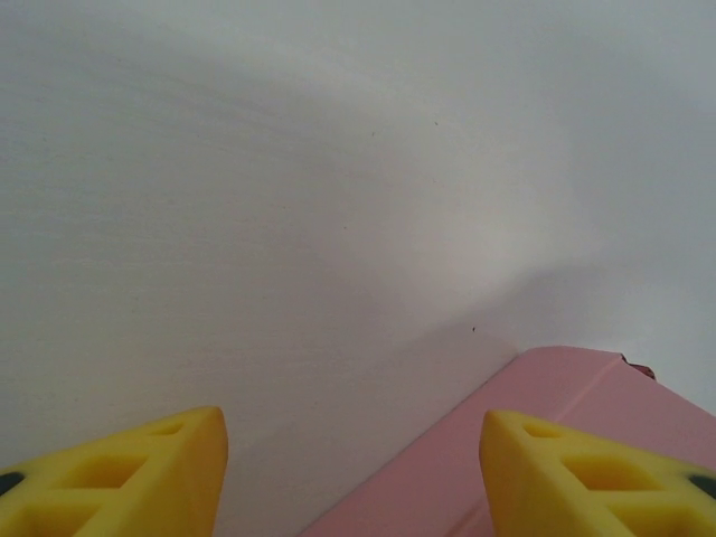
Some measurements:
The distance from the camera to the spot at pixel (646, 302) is 22.9cm.
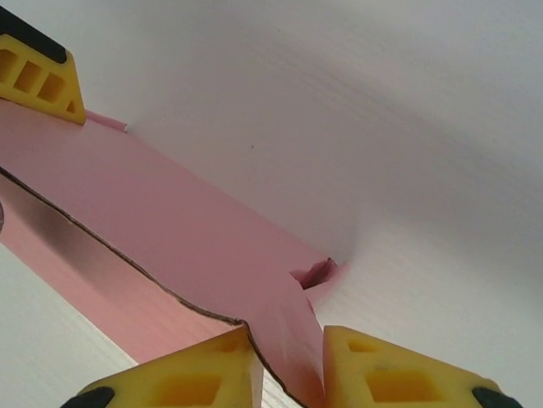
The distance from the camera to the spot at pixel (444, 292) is 19.2cm.
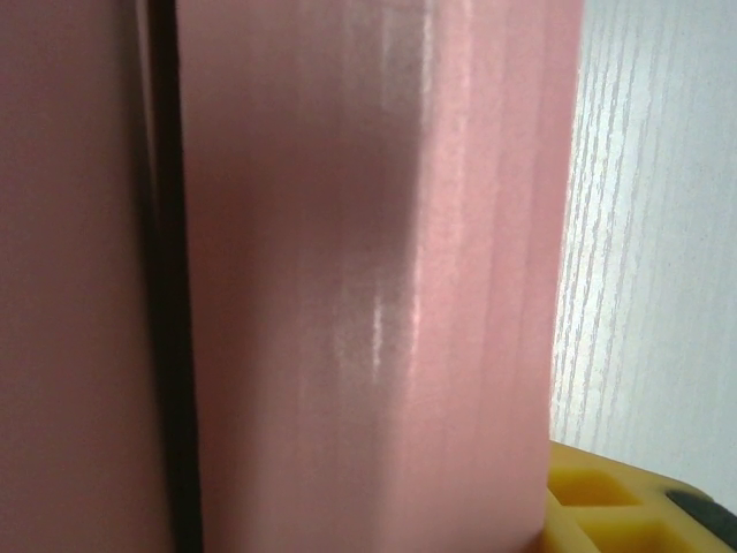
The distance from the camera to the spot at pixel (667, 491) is 6.3cm.
